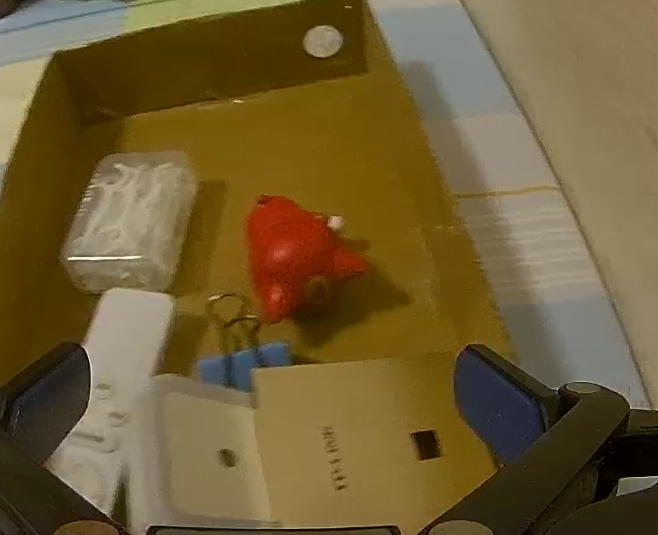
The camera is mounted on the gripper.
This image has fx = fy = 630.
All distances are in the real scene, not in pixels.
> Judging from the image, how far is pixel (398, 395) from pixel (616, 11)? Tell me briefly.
~192 millimetres
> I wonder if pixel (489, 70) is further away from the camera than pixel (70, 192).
Yes.
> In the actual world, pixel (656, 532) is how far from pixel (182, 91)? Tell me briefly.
412 millimetres or so.
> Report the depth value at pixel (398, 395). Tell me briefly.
It's 259 millimetres away.
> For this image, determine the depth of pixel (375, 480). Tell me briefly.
Roughly 232 millimetres from the viewpoint.
